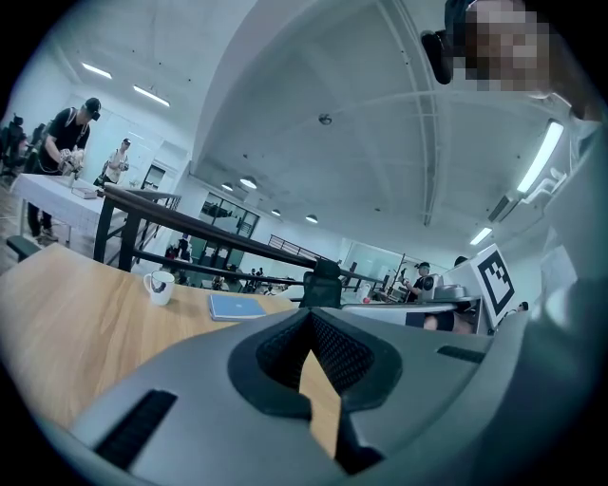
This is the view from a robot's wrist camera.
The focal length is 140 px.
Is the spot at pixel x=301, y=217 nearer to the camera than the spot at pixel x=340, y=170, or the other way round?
The spot at pixel x=340, y=170.
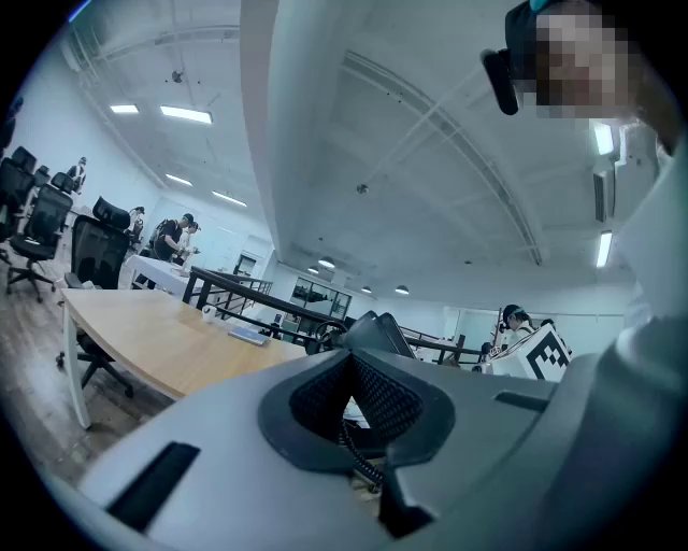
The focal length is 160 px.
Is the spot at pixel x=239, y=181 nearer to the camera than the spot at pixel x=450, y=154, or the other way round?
The spot at pixel x=450, y=154.
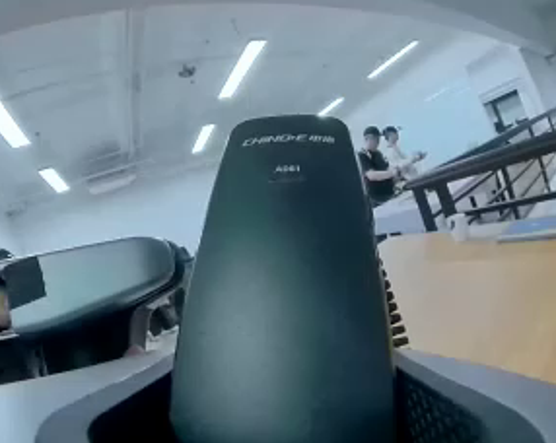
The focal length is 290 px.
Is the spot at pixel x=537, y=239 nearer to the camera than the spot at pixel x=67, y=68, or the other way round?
The spot at pixel x=537, y=239.
